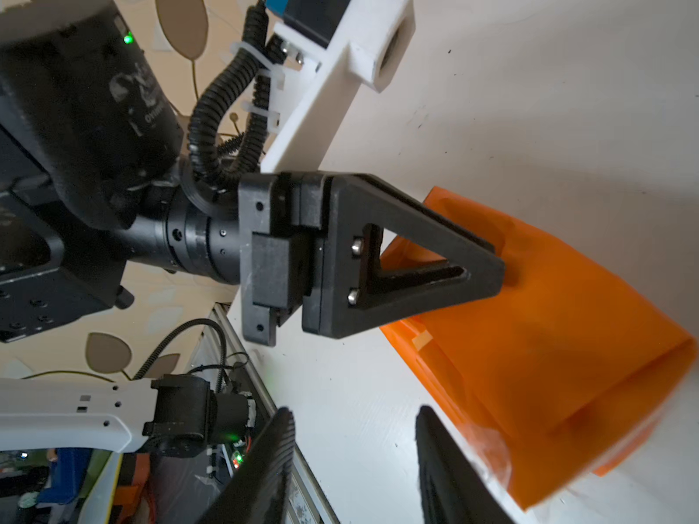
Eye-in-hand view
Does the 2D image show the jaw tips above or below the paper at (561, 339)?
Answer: below
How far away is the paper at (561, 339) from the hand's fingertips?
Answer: about 8.6 centimetres
